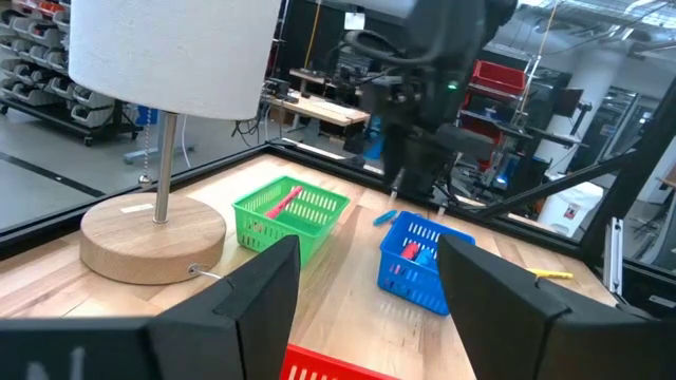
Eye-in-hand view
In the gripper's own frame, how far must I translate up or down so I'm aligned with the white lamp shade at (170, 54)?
Up: 6.7 centimetres.
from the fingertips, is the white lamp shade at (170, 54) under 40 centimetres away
Yes.
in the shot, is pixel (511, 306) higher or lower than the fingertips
Lower.
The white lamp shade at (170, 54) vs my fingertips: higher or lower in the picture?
Higher.
